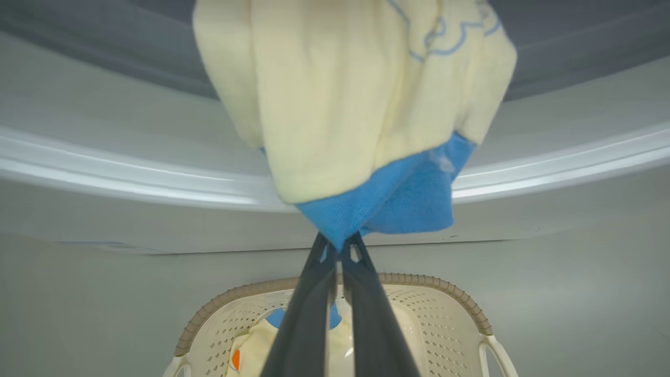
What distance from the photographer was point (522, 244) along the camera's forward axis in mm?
451

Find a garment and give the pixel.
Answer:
(356,104)
